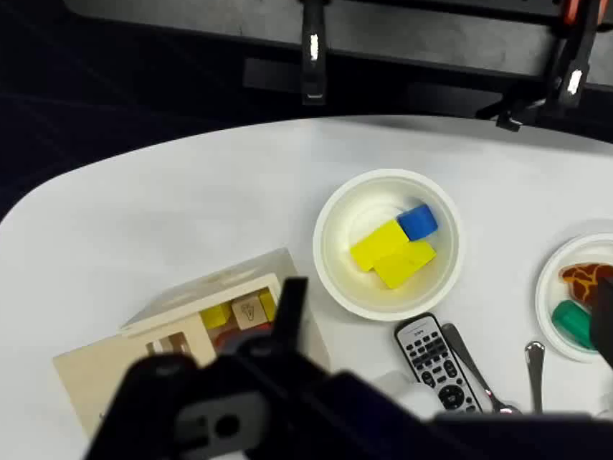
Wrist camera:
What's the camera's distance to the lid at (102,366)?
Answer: 46.2 centimeters
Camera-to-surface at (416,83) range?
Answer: 124.5 centimeters
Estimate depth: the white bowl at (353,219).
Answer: 57.8 centimeters
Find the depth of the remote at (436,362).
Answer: 56.7 centimeters
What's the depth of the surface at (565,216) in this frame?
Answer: 57.3 centimeters
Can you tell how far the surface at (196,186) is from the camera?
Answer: 57.6 centimeters
